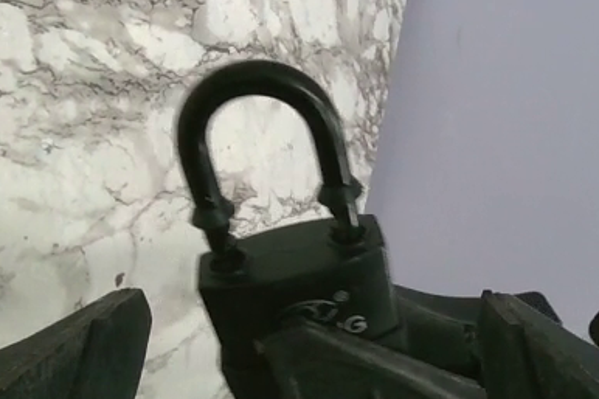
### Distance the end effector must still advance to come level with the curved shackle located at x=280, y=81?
36 mm

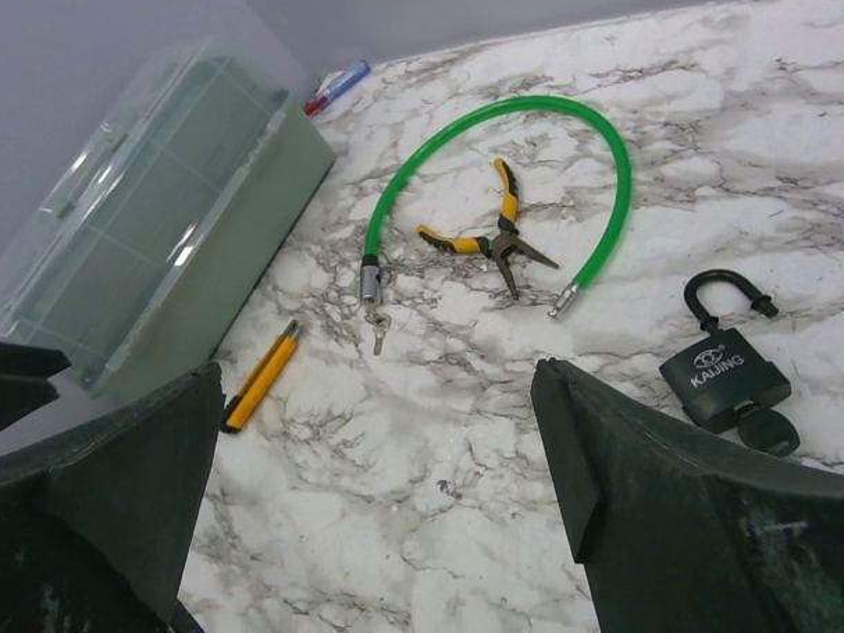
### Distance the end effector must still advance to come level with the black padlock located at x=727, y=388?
84 mm

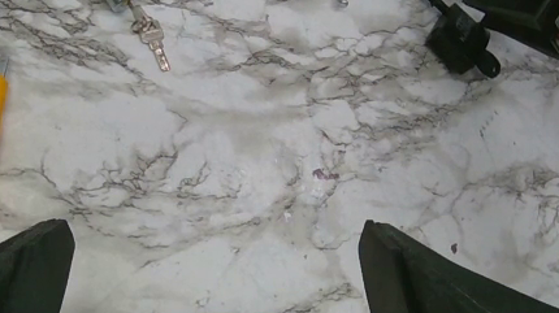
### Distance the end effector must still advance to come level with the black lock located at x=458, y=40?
317 mm

